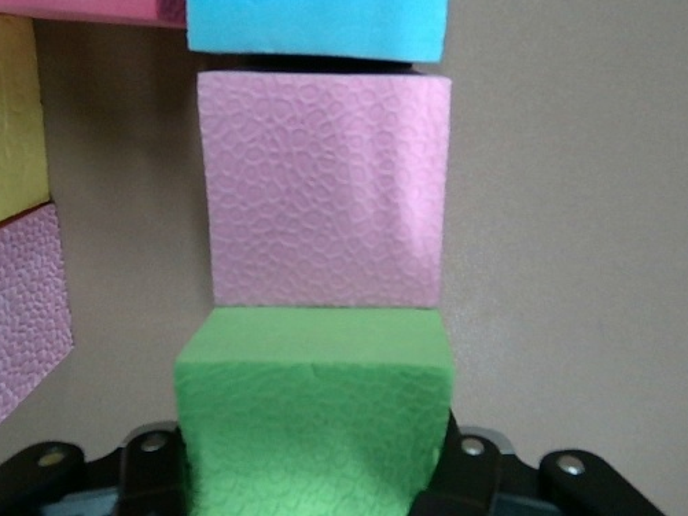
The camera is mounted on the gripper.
1. If you crop this photo a little at a time from the bottom edge, which of the green foam cube @ (312, 408) or the pink block @ (324, 163) gets cut off first?
the green foam cube
2. If the photo is revealed on screen with a downward wipe, which of the green foam cube @ (312, 408) or the pink block @ (324, 163) shows up first?
the pink block
